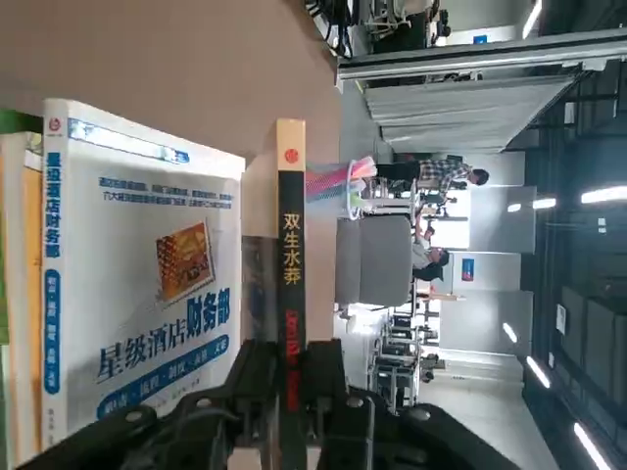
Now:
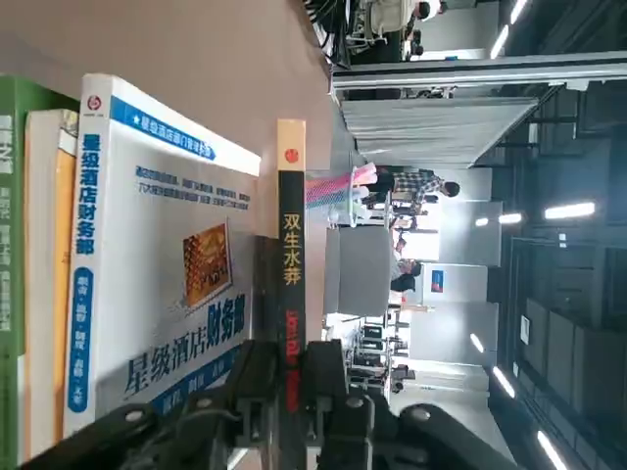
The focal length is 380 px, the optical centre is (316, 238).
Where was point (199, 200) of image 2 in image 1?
[172, 203]
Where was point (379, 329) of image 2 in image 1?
[408, 318]
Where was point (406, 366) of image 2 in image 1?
[436, 356]
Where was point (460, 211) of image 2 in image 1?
[492, 196]
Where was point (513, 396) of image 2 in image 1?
[548, 386]
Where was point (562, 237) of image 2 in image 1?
[602, 222]
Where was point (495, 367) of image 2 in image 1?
[529, 357]
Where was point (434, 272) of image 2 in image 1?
[464, 260]
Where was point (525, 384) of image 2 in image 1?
[561, 375]
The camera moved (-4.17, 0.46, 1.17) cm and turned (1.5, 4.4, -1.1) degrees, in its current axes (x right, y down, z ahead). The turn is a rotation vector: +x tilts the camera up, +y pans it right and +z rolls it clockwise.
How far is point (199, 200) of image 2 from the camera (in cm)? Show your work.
Same point in image 1: (172, 203)
Lens distortion: small
Corrected for the turn = (172, 203) rotated by (-1.5, -4.4, 1.1) degrees = (139, 209)
Parallax in x = 139 - 199 = -60 px
Pixels from centre = 139 - 316 = -177 px
Depth = (focal length · move right - pixels from centre · move ahead) / parallax = (380 · (-4.17) - (-177) · 1.17) / (-60) = (-1584.6 - (-207.09)) / (-60) = -1377.51 / (-60) = 23.0 cm
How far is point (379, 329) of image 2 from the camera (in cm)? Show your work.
Same point in image 1: (408, 318)
Lens distortion: small
Corrected for the turn = (408, 318) rotated by (-1.5, -4.4, 1.1) degrees = (376, 329)
Parallax in x = 376 - 379 = -3 px, too small to triangulate
Depth by eye ≈ 647.2 cm
